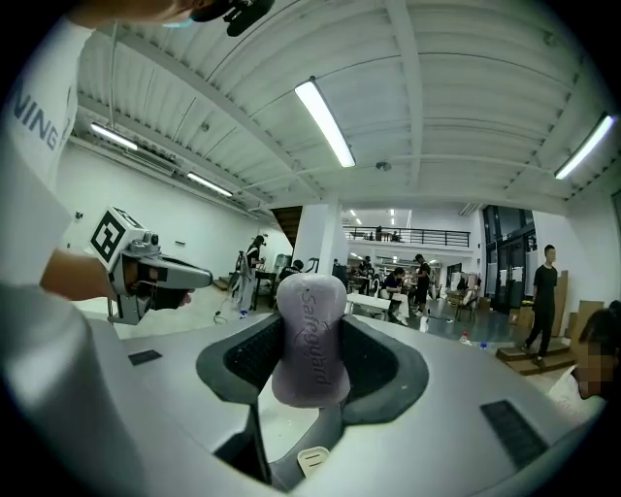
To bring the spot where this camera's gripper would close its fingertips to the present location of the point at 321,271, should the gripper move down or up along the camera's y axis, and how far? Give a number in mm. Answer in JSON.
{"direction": "down", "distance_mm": 472}

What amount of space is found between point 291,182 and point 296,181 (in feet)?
0.41

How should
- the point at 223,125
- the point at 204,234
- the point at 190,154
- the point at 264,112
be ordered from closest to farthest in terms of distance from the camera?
the point at 264,112 → the point at 223,125 → the point at 190,154 → the point at 204,234

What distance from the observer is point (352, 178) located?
2574 mm

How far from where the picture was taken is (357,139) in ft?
5.44

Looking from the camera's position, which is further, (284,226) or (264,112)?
(284,226)

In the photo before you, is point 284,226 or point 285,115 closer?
point 285,115

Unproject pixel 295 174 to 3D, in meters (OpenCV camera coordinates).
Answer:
(-0.289, -1.198, 2.400)

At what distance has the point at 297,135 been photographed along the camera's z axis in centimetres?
176.6

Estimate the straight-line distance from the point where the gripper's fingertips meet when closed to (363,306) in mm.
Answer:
2280

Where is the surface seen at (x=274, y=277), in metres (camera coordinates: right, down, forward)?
(-0.891, 0.790, 3.331)

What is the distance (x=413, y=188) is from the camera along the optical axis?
2149 mm

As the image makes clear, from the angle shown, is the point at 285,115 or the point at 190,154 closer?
the point at 285,115

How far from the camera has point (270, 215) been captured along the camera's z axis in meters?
4.97

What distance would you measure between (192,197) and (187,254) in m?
1.66

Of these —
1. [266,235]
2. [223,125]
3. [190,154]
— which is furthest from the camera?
[266,235]

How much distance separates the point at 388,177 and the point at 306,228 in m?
2.12

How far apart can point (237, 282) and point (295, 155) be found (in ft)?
8.57

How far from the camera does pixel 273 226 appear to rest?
524.4 centimetres

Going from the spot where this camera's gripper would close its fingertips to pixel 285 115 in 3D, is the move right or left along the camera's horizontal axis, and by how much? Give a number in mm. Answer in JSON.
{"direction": "left", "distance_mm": 315}

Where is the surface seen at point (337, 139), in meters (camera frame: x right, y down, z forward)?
(0.272, -1.135, 1.397)

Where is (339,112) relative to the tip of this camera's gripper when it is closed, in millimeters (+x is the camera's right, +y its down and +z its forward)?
(309, -1525, 1204)

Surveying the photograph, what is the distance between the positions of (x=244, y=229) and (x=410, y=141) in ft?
17.10

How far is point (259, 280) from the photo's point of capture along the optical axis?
3.00 metres

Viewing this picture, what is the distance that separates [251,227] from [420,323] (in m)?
5.75

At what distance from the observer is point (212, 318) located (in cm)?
205.5

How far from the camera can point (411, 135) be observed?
125.7cm
